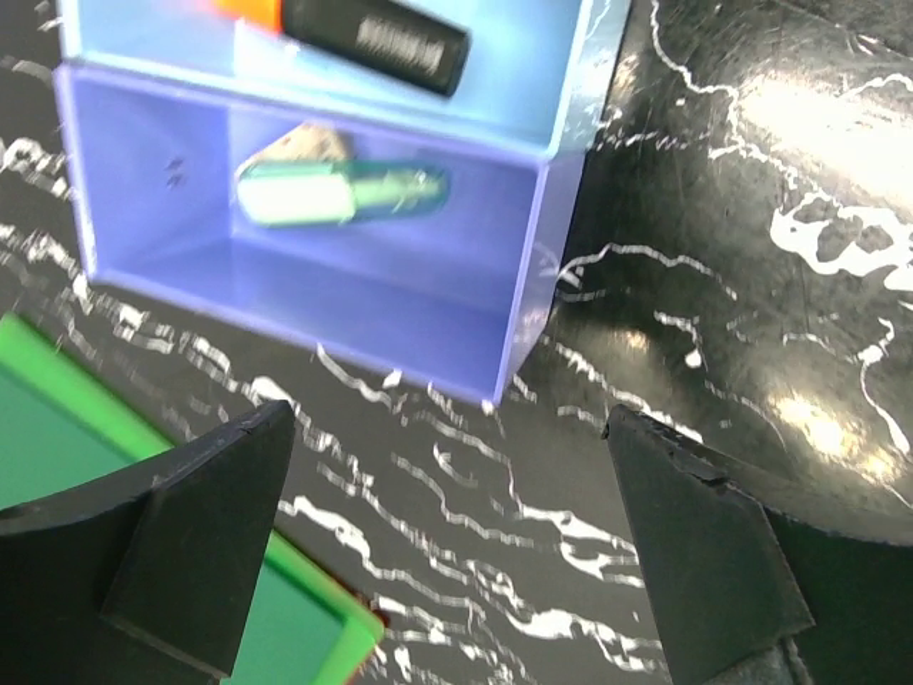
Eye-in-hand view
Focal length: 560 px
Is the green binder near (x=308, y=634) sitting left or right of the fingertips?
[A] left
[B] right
A
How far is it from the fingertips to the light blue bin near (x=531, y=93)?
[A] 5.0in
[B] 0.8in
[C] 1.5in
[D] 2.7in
A
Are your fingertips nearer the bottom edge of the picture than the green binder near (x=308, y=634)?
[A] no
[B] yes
A
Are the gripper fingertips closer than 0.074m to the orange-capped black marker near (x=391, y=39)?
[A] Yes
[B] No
B
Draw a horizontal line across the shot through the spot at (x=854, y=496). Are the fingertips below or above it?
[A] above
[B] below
A
